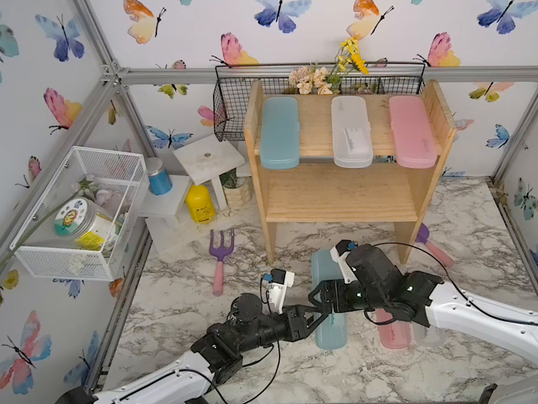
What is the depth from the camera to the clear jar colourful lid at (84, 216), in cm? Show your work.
Actual size ≈ 6.9 cm
Opposite edges: (83, 234), (84, 198)
Apparent size = √((84 − 83)² + (234 − 198)²) = 36 px
Focal length ≈ 350 px
Distance from the camera = focal length × actual size ÷ apparent size = 350 × 6.9 ÷ 36 = 67.1 cm
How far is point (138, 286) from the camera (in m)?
0.984
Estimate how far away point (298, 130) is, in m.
0.716
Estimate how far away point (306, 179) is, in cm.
94.4
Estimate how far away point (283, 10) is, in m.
0.860
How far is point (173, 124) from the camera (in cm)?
110.5
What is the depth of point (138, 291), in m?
0.971
